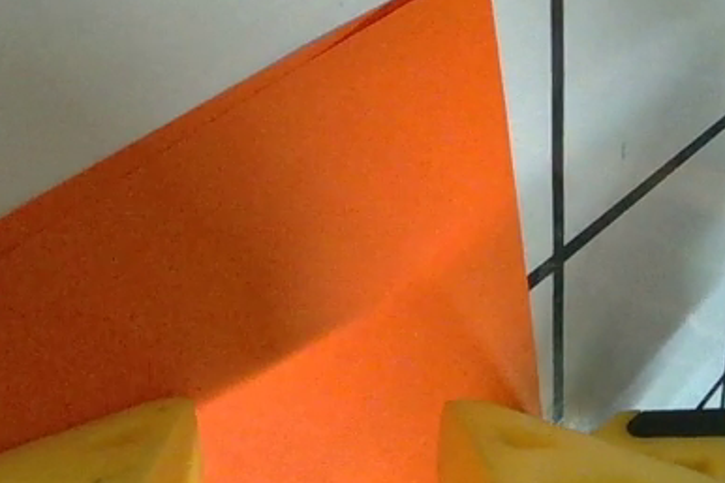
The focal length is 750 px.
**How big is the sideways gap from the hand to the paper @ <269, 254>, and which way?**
left: 0.6 cm

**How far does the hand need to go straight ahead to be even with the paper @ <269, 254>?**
1.1 cm

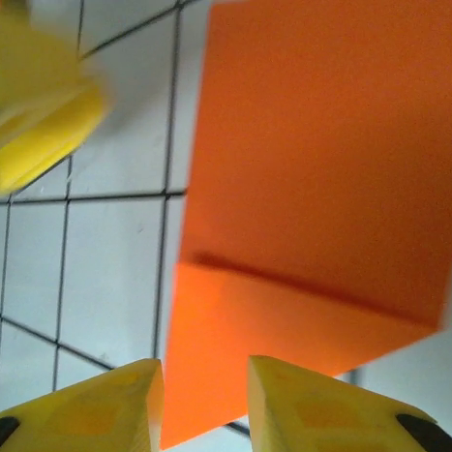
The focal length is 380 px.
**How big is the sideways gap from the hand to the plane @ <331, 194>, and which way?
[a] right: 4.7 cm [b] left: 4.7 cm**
a

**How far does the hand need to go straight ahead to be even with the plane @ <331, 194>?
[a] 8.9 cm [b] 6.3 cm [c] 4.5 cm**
b

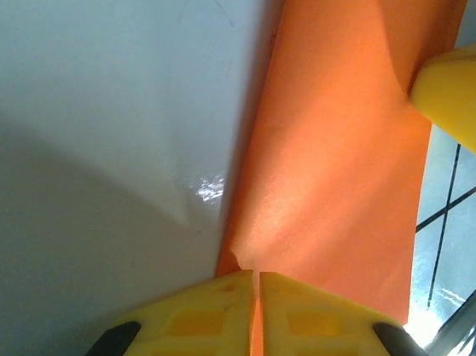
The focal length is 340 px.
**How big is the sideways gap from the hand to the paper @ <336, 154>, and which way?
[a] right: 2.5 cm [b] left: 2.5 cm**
a

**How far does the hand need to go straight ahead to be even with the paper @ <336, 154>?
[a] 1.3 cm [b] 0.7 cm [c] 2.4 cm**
c

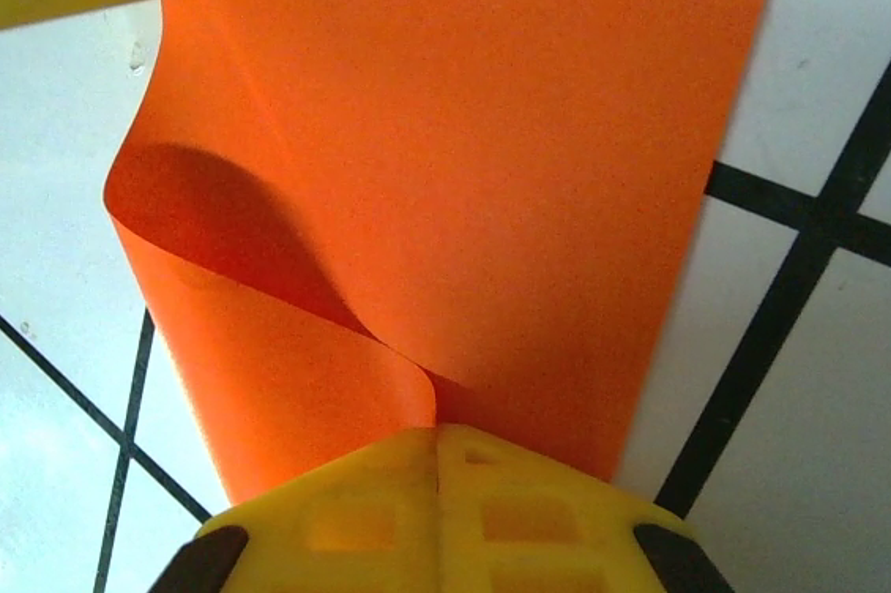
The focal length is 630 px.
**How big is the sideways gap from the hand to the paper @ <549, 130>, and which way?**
right: 1.4 cm

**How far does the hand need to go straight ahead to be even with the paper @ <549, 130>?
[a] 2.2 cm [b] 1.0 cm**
b

